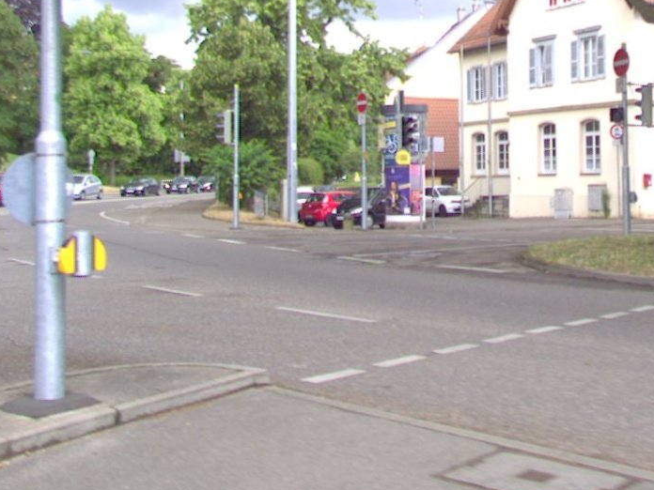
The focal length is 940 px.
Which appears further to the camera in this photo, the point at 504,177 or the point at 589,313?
the point at 504,177

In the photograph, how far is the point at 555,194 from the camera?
3839cm

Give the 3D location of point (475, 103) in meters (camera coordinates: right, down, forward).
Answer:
(7.77, -7.12, 47.76)

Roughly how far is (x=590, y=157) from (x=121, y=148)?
51.6m

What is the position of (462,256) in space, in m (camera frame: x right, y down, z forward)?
(2.98, 0.26, 20.24)

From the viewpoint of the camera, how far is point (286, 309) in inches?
456

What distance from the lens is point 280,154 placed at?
115 feet

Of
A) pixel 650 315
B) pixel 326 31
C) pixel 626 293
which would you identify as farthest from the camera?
pixel 326 31

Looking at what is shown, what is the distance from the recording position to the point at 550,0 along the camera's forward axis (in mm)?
38204

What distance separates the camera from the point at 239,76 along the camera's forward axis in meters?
34.4

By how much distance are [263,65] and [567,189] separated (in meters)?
13.2

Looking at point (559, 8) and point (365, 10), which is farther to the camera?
point (365, 10)

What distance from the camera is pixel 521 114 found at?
4001 cm

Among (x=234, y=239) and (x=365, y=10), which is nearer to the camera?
(x=234, y=239)

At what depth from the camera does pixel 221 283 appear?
606 inches

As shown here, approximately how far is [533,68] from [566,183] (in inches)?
207

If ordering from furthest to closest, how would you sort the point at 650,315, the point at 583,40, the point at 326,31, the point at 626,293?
the point at 326,31, the point at 583,40, the point at 626,293, the point at 650,315

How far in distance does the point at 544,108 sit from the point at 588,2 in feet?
15.9

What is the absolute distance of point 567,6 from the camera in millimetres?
37300

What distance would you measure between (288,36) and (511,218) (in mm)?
12470

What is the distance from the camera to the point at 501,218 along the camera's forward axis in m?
42.0

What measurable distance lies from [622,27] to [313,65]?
518 inches

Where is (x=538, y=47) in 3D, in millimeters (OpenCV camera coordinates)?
(9050, -8174, 38737)
